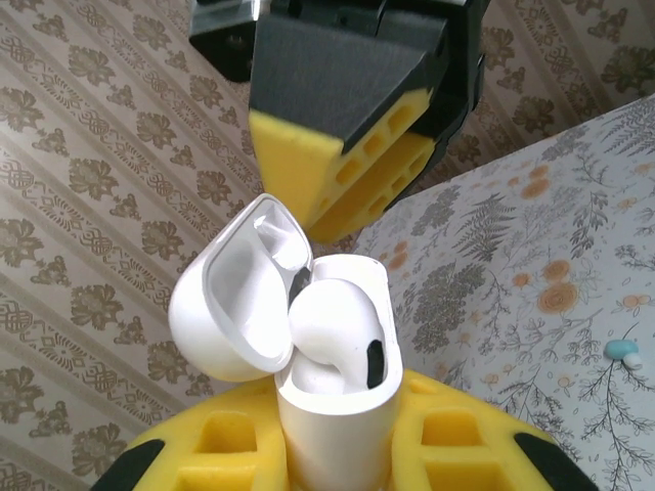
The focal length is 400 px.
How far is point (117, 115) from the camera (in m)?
0.66
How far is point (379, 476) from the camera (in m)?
0.07
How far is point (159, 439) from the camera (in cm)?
6.2
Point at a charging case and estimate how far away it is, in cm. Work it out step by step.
Pixel: (228, 311)
Endpoints: (217, 237), (391, 430)
Apparent size = √((391 − 217)² + (430 − 237)²) = 260 px
Real size ≈ 4.3 cm
Depth = focal length × real size ÷ apparent size = 400 × 4.3 ÷ 260 = 6.6 cm
